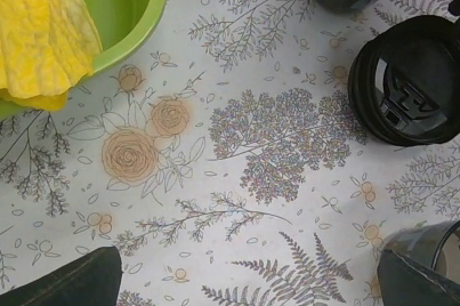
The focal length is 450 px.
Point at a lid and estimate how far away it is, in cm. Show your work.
Location: (416, 82)
Opposite edges: (385, 32), (451, 138)
Apparent size = √((451 − 385)² + (138 − 32)²) = 125 px
True size ≈ 9.5 cm
Depth = focal length × true size ÷ apparent size = 450 × 9.5 ÷ 125 = 34.2 cm
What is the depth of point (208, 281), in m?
0.332
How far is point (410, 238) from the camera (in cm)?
32.3
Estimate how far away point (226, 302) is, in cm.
33.5
